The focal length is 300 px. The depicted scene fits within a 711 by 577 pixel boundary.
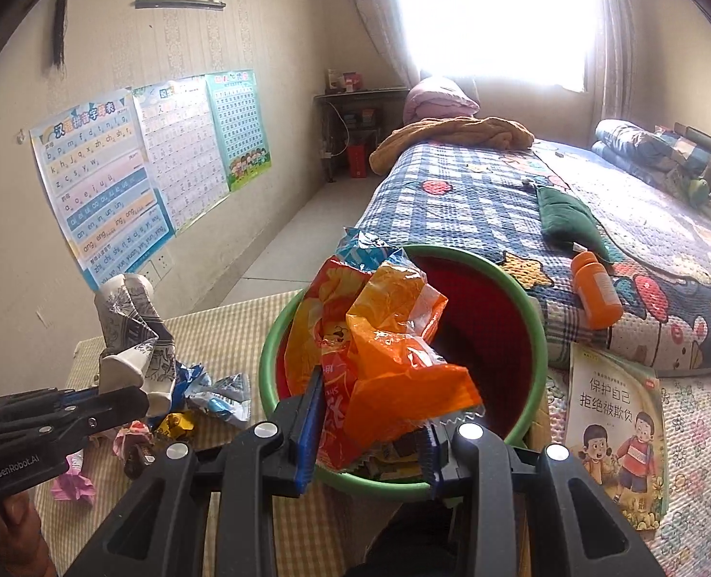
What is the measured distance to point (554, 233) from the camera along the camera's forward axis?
1.519 feet

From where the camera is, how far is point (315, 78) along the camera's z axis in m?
1.84

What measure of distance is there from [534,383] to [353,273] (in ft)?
0.55

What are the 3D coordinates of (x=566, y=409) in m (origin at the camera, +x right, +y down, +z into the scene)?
(0.270, 0.152, 0.287)

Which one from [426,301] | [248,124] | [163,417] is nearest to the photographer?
[426,301]

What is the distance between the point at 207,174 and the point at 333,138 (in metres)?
1.41

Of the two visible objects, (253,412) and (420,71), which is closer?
(253,412)

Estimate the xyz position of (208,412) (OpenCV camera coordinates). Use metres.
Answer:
(-0.174, 0.143, 0.297)

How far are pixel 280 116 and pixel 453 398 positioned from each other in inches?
73.21

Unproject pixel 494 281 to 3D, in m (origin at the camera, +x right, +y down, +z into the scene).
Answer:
(0.132, -0.008, 0.260)

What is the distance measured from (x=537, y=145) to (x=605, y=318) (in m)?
1.36

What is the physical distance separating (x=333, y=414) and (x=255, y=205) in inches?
59.63

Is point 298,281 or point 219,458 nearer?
point 219,458

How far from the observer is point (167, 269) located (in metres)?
0.93

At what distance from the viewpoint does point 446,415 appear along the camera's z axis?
0.08 metres

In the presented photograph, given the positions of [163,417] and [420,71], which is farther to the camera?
[420,71]

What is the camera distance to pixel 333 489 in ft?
0.79

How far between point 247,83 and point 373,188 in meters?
1.18

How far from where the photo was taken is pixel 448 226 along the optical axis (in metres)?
0.52

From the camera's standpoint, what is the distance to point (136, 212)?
760 mm

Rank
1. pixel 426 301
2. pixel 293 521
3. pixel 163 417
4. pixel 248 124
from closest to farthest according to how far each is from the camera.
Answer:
1. pixel 426 301
2. pixel 293 521
3. pixel 163 417
4. pixel 248 124

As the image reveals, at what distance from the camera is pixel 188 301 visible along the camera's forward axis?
1050mm

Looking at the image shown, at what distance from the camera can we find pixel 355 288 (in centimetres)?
13.4
